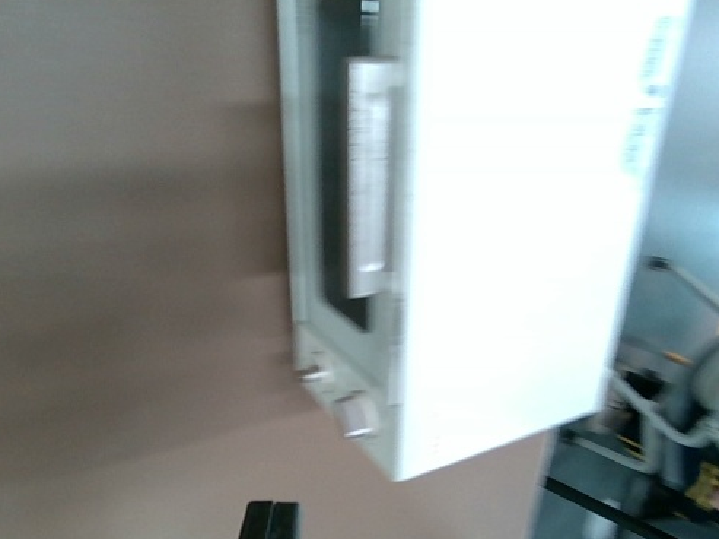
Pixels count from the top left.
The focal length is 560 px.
### Would a ruler show the pale bar handle near <371, 176> as wider than 0.062 m? Answer yes or no.
No.

### What does the pale bar handle near <371, 176> measure lengthwise? (Unit: meters) No need to be exact.
0.13

